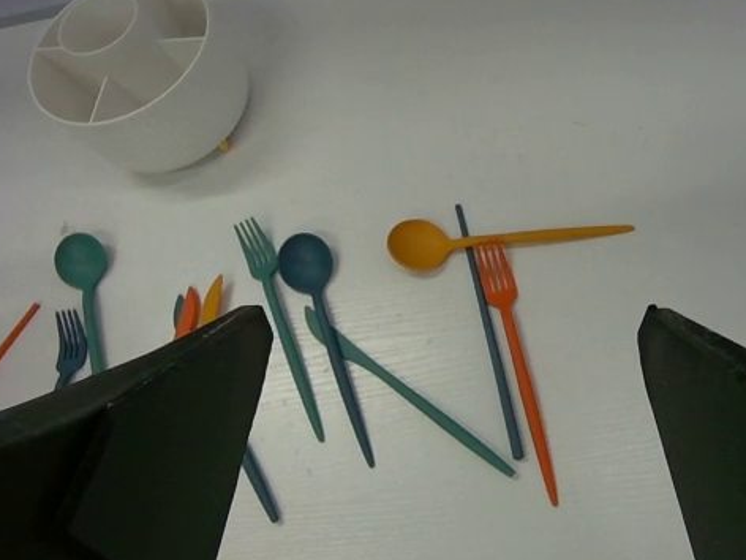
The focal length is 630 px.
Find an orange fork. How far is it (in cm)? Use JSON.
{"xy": [495, 271], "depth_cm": 44.3}
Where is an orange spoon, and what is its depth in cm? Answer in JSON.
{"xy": [421, 247], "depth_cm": 45.2}
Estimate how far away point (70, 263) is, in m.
0.491
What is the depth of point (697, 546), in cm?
11.4
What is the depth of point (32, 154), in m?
0.567
